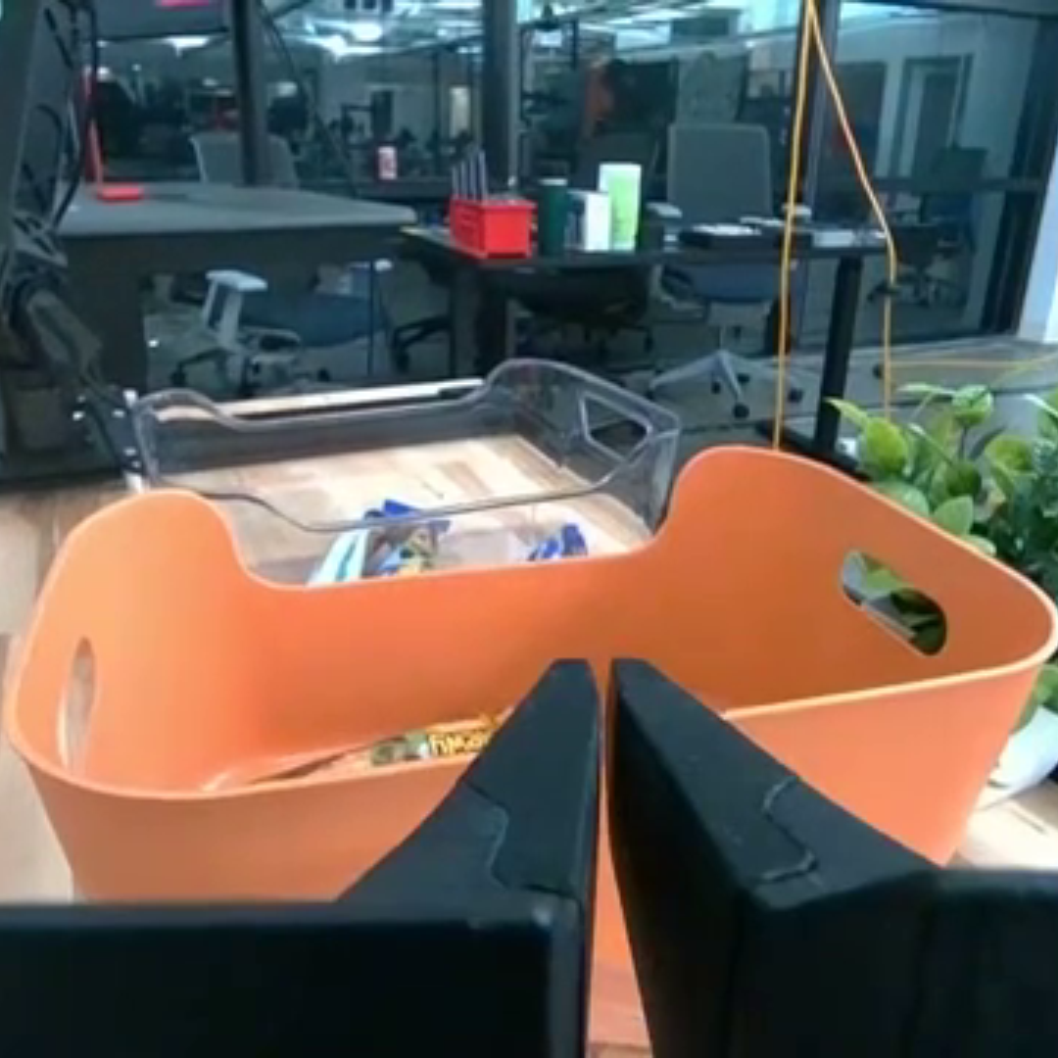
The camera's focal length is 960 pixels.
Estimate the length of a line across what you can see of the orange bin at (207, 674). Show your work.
Physical span ≈ 26.8 cm
Edges: (8, 705), (1055, 640)
Apparent span = √((1055 - 8)² + (705 - 640)²) = 1049 px
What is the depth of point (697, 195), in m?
3.352
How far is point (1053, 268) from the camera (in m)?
4.624
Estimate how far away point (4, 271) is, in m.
0.614
